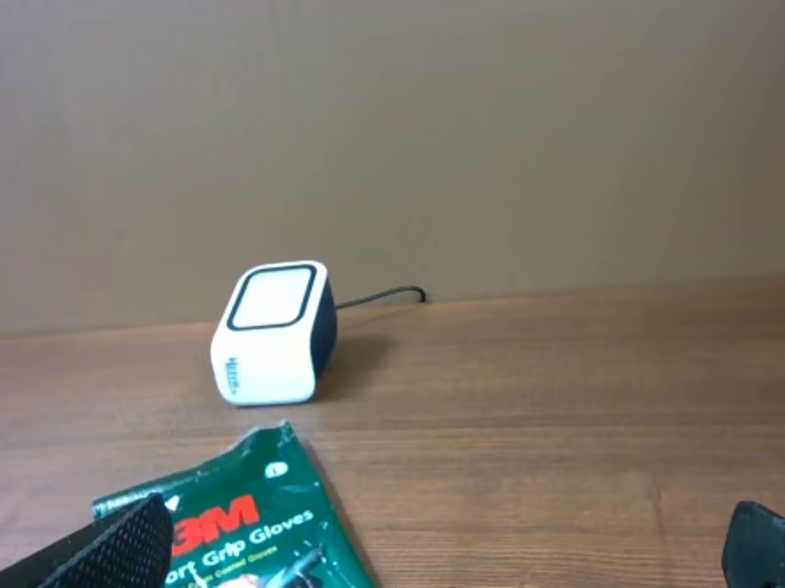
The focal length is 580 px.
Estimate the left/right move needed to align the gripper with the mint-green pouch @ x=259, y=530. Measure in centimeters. Left: 11.2 cm.
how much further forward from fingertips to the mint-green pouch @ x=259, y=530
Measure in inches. Approx. 7.2 in.
